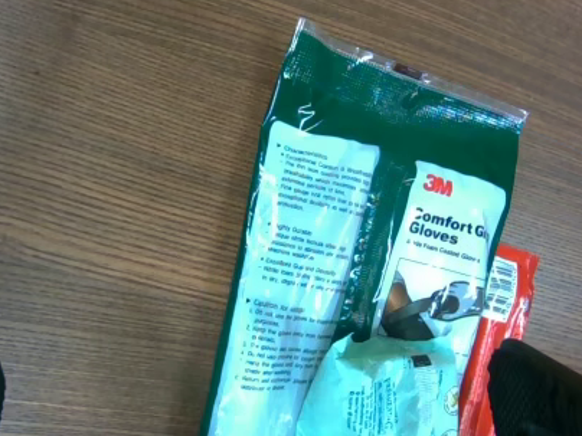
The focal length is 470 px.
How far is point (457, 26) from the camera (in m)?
0.238
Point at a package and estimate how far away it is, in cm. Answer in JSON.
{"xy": [388, 153], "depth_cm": 21.3}
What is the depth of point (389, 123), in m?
0.215
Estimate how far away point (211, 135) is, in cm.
20.6
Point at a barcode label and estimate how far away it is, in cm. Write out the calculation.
Pixel: (503, 274)
Opposite edges: (496, 319), (506, 261)
Apparent size = √((506 − 496)² + (319 − 261)²) = 59 px
Real size ≈ 3.0 cm
Distance = focal length × real size ÷ apparent size = 470 × 3.0 ÷ 59 = 23.9 cm
